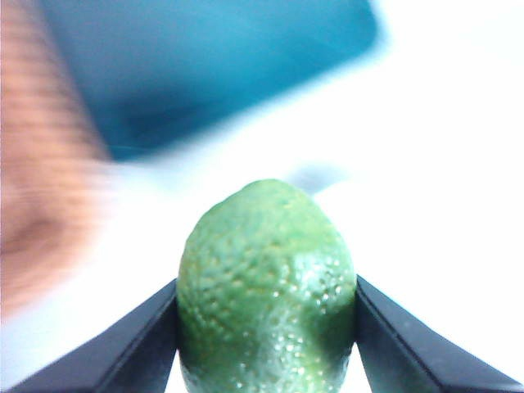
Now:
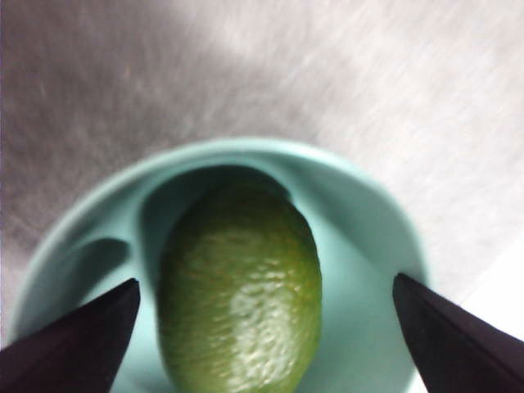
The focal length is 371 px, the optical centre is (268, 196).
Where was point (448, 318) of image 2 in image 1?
on the gripper
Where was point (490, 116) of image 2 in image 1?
[461, 224]
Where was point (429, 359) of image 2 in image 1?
on the gripper
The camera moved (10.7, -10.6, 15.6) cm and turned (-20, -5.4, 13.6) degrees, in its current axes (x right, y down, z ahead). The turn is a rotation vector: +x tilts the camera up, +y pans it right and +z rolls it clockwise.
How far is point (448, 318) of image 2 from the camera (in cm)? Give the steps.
Match in image 1: it moves with the camera, so can't triangulate
Depth by eye ≈ 9.1 cm
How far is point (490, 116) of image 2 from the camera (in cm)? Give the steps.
Match in image 1: (461, 224)
Lens distortion: small
Without the rotation = (461, 224) rotated by (20, 5.4, -13.6) degrees = (506, 33)
Shift in y = 33 − 116 = -83 px
Pixels from centre = 33 − 196 = -163 px
Depth = (focal length × move down − pixels from centre × move ahead) / shift = (371 × (-10.6) − (-163) × 15.6) / (-83) = (-3932.6 − (-2542.8)) / (-83) = -1389.8 / (-83) = 16.7 cm
